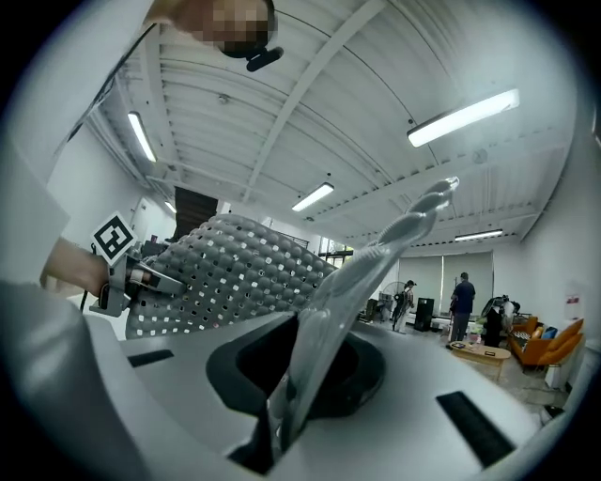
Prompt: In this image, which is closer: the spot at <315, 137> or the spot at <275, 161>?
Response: the spot at <315, 137>

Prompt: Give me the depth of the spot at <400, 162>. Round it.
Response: roughly 1.5 m

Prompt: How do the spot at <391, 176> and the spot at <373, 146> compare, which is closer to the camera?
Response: the spot at <373, 146>

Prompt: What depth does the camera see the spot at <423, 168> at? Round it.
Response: roughly 1.5 m

